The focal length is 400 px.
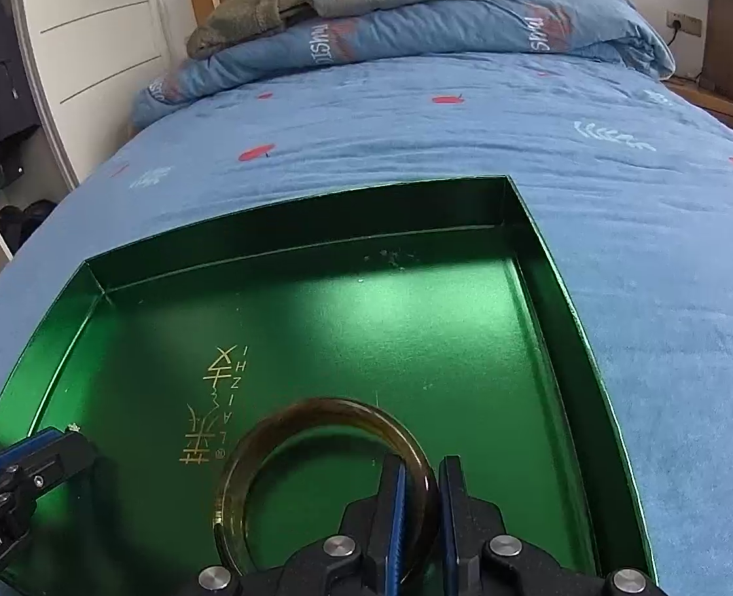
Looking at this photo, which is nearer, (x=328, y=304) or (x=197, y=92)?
(x=328, y=304)

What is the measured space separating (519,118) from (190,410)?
0.422 meters

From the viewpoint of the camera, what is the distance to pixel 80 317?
0.240m

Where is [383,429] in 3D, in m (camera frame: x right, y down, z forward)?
(0.005, 0.043, 0.126)

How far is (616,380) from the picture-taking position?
0.136 meters

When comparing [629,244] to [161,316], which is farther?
[161,316]

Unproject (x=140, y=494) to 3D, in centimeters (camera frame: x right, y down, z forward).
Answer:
(-9.8, 7.6, 13.5)

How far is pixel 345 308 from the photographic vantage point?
194 millimetres

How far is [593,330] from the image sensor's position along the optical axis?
0.157 meters

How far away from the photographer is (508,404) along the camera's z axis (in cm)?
13.8

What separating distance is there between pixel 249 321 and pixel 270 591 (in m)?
0.153

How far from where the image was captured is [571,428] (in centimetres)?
12.1

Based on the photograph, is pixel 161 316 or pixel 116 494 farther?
pixel 161 316

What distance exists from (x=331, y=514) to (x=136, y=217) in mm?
383

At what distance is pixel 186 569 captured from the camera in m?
0.109

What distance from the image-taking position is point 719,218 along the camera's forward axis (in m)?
0.216

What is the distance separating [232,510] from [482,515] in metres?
0.088
